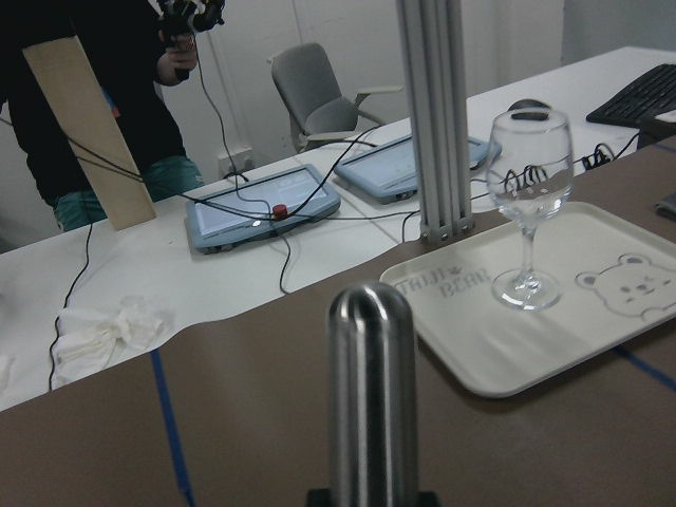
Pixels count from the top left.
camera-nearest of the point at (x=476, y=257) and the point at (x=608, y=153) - The point at (x=476, y=257).
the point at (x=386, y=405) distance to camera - 10.0cm.
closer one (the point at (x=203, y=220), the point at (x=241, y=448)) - The point at (x=241, y=448).
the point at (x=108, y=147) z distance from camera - 89.5cm.
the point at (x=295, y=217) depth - 85.2cm.
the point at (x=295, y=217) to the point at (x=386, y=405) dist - 76.3cm.
